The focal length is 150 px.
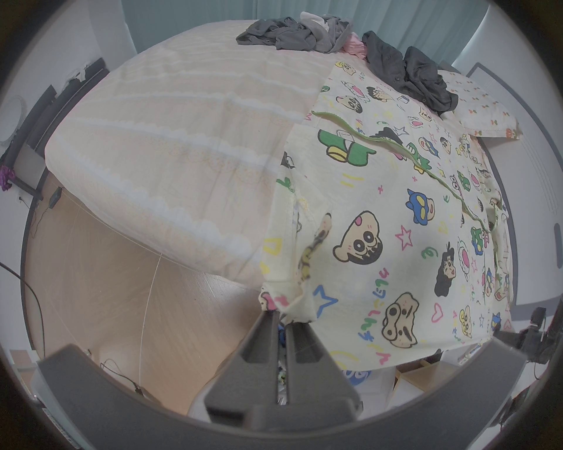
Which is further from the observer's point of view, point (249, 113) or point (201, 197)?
point (249, 113)

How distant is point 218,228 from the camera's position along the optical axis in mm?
122

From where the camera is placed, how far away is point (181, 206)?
4.85 inches

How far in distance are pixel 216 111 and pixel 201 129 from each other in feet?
0.116

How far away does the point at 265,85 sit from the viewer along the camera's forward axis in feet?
0.569

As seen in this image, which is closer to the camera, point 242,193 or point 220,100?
point 242,193

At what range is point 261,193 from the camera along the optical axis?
126 millimetres

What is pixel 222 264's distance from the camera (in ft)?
0.415

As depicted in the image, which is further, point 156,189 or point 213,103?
point 213,103

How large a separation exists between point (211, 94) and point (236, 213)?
0.190 meters

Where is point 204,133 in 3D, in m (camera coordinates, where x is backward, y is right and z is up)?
(-0.138, -0.083, 0.100)

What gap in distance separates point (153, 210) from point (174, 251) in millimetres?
46

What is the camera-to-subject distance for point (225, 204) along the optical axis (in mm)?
123

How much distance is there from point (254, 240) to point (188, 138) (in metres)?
0.134

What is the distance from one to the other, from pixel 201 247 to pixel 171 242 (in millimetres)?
35

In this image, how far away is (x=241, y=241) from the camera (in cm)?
12.1

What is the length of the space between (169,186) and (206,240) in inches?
2.58

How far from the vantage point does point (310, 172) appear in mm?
124

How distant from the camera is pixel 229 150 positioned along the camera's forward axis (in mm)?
133

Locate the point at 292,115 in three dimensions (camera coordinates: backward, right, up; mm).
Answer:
(-154, 13, 129)

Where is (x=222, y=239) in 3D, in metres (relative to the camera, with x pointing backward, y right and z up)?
(-0.122, -0.049, -0.012)
